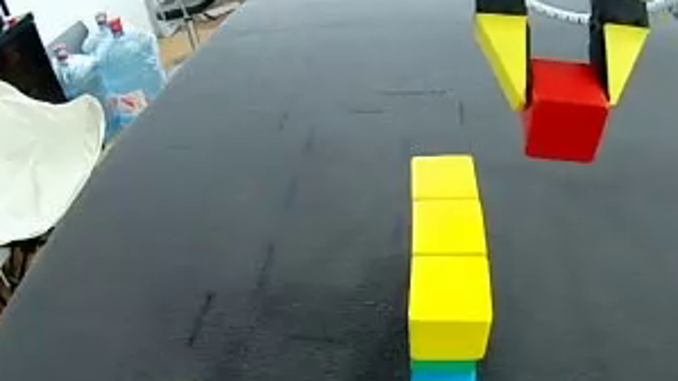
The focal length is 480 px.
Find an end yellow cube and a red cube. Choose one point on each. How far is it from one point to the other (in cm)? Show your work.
End yellow cube: at (450, 311), depth ≈ 17.2 cm
Red cube: at (565, 114), depth ≈ 17.0 cm
Gap in the image plane ≈ 8.7 cm
Depth gap = 17.2 − 17.0 = 0.2 cm
Distance = √(gap in the image plane² + depth gap²) = √(8.7² + 0.2²) = 8.7 cm
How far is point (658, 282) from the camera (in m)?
0.272
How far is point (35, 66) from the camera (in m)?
1.347
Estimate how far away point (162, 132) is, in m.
0.444
